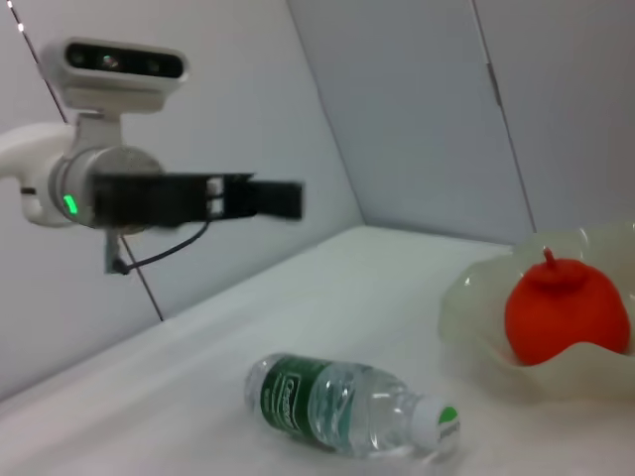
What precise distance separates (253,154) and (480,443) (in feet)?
2.048

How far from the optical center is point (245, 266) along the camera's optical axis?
94.6cm

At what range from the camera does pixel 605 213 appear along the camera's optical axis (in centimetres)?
55.3

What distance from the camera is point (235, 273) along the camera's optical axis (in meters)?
0.940

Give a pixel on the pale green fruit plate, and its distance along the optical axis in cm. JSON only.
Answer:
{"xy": [475, 298], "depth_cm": 50.5}

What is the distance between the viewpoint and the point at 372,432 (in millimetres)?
395

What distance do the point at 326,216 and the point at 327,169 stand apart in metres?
0.079

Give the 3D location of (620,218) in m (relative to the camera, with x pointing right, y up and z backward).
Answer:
(0.263, 0.018, -0.540)

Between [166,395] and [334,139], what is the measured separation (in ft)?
1.656

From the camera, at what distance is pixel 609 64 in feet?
1.583

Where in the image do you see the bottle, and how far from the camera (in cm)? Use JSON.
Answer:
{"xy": [347, 407], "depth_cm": 40.4}

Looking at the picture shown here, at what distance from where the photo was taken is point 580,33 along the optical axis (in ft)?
1.616

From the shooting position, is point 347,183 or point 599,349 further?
point 347,183

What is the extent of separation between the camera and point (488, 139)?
0.647m

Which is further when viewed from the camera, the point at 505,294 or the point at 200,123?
the point at 200,123

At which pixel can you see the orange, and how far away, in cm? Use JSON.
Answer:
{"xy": [566, 313], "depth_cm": 42.4}

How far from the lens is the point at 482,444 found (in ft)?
1.304

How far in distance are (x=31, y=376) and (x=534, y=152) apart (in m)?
0.698

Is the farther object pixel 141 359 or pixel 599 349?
pixel 141 359

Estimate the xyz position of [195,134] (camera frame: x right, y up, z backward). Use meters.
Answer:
(-0.187, 0.153, -0.879)
